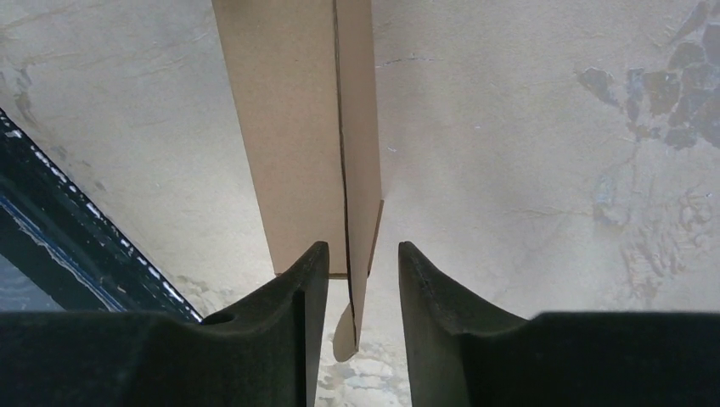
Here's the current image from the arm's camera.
point x=684, y=112 distance to camera (centimetres) = 23.0
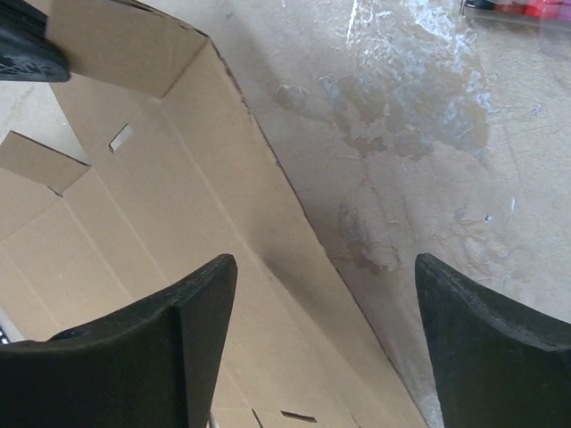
point x=159, y=332 distance to camera (centimetres) = 8.6
